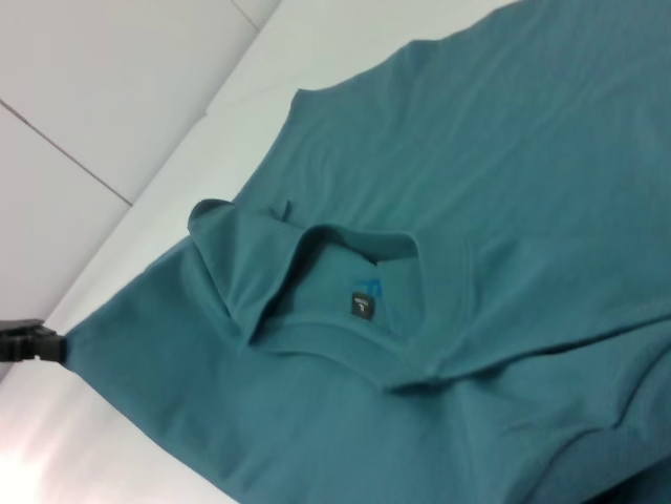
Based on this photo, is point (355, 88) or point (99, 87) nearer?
point (355, 88)

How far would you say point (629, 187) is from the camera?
30.7 centimetres

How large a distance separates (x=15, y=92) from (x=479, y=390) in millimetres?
805

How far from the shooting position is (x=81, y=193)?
2.998 ft

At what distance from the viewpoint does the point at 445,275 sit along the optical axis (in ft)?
1.148

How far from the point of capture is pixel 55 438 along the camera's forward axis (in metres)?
0.603

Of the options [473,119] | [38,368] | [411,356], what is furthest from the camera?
[38,368]

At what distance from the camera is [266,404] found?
389 mm

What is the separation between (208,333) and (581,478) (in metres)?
0.298

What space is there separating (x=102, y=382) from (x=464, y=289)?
27.8 cm

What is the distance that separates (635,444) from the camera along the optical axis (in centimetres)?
23.0

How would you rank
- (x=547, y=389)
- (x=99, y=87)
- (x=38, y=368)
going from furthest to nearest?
1. (x=99, y=87)
2. (x=38, y=368)
3. (x=547, y=389)

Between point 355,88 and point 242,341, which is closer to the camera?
point 242,341

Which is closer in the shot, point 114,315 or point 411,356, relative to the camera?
point 411,356

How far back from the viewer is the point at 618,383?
245 millimetres

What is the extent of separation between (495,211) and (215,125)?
2.075 feet

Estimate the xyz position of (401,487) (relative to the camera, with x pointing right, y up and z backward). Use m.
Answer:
(0.026, -0.102, -0.279)

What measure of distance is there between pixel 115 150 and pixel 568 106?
0.735m

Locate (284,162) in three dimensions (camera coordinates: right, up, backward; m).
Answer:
(-0.056, 0.092, -0.628)

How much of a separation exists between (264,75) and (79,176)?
11.85 inches

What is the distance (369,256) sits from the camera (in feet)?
1.395

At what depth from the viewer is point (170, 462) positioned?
437 mm

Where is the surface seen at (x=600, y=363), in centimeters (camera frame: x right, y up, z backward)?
(10.4, -4.4, -25.7)
